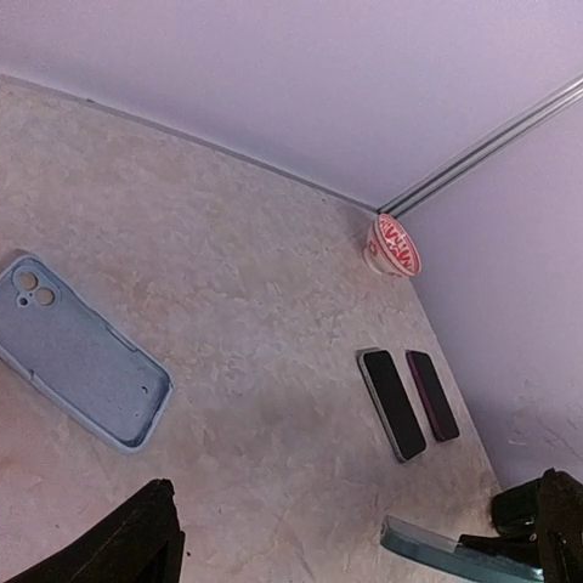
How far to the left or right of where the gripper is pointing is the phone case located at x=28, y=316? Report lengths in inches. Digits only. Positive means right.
-8.7
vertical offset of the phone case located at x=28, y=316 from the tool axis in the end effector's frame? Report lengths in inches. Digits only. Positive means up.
-1.2
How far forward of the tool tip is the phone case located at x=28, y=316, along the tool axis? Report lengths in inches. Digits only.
5.6
